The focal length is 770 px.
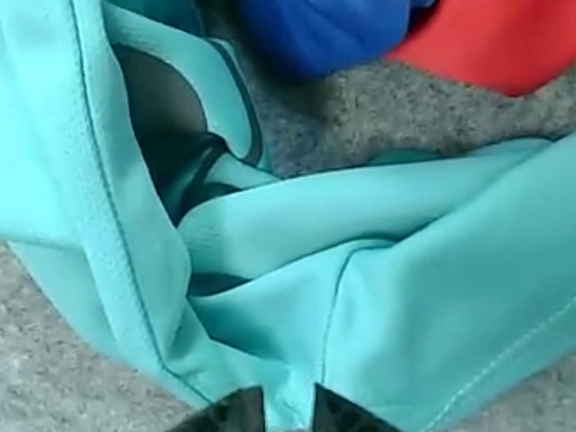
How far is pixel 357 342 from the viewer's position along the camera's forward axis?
0.181 m

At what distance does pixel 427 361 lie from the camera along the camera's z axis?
0.610 feet

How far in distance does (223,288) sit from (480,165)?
0.069 m

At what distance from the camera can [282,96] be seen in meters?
0.221

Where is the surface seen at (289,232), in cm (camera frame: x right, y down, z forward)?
(0.0, 0.4, 18.4)

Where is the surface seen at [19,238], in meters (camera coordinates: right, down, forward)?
(-0.059, 0.005, 0.172)

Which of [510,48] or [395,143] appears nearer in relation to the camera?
[510,48]

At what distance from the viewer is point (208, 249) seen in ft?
0.605

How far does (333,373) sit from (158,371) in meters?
0.044

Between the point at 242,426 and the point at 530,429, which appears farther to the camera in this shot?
the point at 530,429

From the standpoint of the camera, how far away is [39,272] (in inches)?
7.54

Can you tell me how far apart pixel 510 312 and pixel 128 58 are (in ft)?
0.347

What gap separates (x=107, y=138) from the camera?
15.3cm

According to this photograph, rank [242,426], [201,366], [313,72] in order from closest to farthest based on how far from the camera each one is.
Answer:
1. [242,426]
2. [201,366]
3. [313,72]

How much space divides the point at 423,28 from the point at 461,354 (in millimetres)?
79

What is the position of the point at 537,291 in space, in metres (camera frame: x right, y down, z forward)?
(0.060, 0.018, 0.183)

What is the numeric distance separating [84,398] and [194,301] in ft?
0.231

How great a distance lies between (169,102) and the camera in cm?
17.2

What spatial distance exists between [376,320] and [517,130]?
0.234 ft

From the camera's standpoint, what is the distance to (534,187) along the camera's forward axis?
177mm

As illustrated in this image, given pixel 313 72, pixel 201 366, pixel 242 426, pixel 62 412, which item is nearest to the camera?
pixel 242 426

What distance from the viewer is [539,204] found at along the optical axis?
17.7 cm

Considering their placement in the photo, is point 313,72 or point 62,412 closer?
point 313,72
